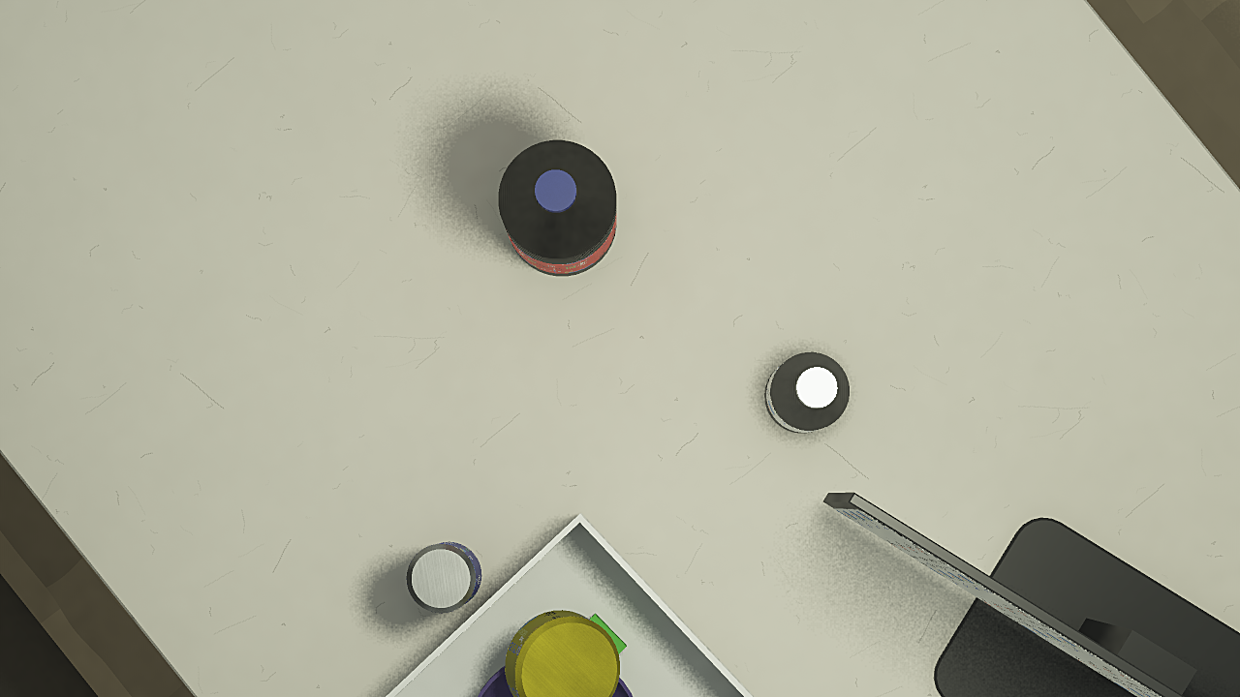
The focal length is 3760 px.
<question>distance the bottle near (807,393) and the can near (444,577)
Report lengths in m. Just the number.</question>
<answer>0.32</answer>
<question>What's the 3D distance the surface at (729,459) to the surface at (501,607)? Report lengths in m. Just the number.</question>
<answer>0.22</answer>
<question>How far is the surface at (382,285) from me, looking through this camera? Report lengths in m. Just the number.</question>
<answer>3.02</answer>
<question>The surface at (573,651) and the surface at (775,676): distance? Report lengths in m. Just the number.</question>
<answer>0.20</answer>
<question>Distance from camera to the bottle near (807,393): does it exceed 1 metre?</question>
<answer>yes</answer>
